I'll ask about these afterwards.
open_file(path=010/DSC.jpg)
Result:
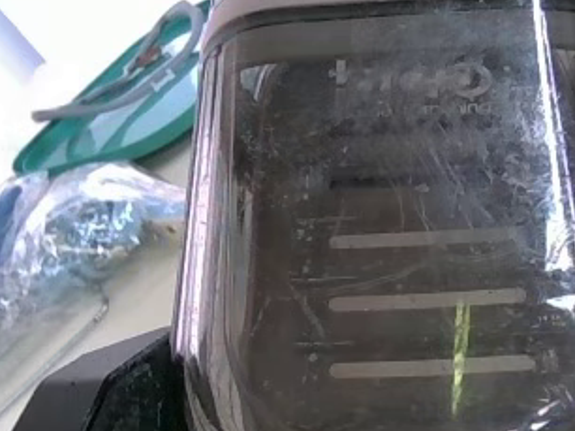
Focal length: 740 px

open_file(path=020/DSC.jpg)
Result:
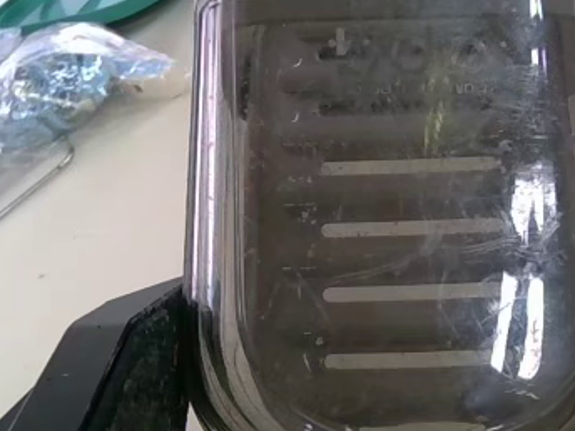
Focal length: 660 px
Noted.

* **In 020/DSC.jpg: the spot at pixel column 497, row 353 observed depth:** 8 centimetres
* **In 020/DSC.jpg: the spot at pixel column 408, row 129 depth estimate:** 9 centimetres
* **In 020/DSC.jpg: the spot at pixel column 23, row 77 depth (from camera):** 38 centimetres
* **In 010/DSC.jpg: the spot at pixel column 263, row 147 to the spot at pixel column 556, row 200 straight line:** 4 centimetres
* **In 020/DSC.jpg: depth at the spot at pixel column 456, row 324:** 8 centimetres
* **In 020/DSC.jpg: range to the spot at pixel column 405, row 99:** 9 centimetres
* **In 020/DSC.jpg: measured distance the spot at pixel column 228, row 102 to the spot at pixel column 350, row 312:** 3 centimetres
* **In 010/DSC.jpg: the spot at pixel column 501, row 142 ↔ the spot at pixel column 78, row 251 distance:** 34 centimetres
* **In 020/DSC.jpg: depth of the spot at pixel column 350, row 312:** 9 centimetres
